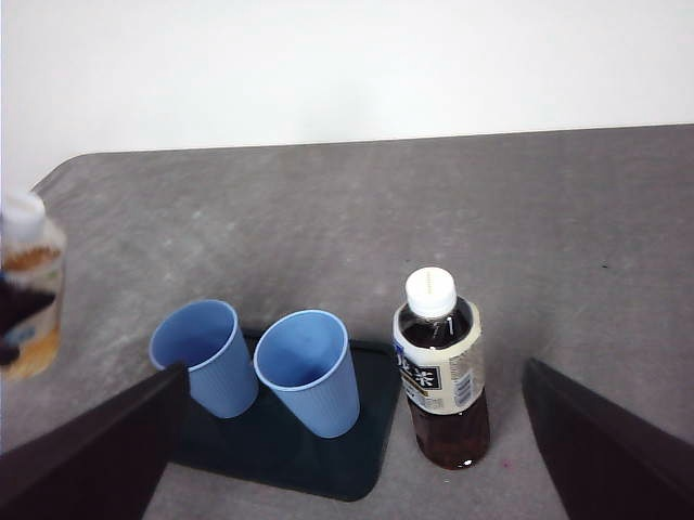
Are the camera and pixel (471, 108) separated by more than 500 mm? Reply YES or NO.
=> YES
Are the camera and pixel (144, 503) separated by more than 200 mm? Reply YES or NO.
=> NO
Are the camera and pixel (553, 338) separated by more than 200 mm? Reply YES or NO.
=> YES
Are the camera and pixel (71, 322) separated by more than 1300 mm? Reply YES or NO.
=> NO
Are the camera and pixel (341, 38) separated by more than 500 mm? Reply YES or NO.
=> YES
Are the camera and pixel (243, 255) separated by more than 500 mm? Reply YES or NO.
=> YES
